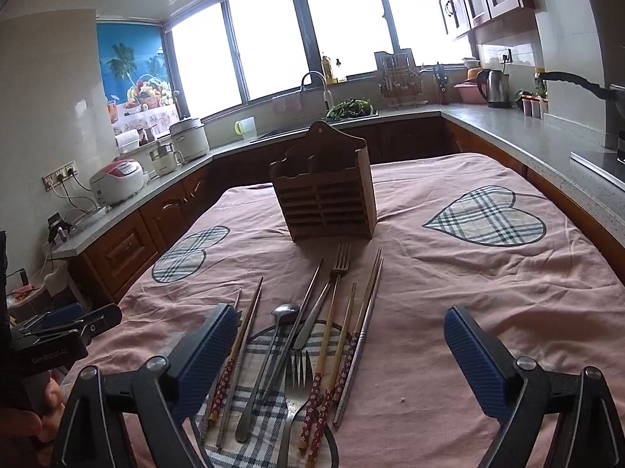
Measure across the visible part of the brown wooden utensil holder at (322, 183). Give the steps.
Physical size ~ 18.7 cm
Opposite edges: (313, 123), (329, 235)
Size in pixels = sqrt((329 - 313)**2 + (235 - 123)**2) = 113 px
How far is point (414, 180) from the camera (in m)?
0.60
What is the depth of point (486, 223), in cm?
37.9
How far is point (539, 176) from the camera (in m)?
0.46
